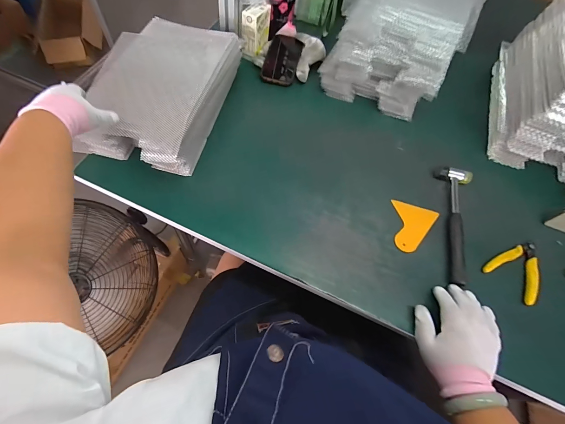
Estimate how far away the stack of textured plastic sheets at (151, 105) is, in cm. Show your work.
Edges: (75, 81), (218, 114)
Real size: about 31.0 cm
Apparent size = sqrt((218 - 75)^2 + (114 - 81)^2) = 147 px
Focal length: about 270 px
Distance = focal length * real size / apparent size = 270 * 31.0 / 147 = 56.9 cm
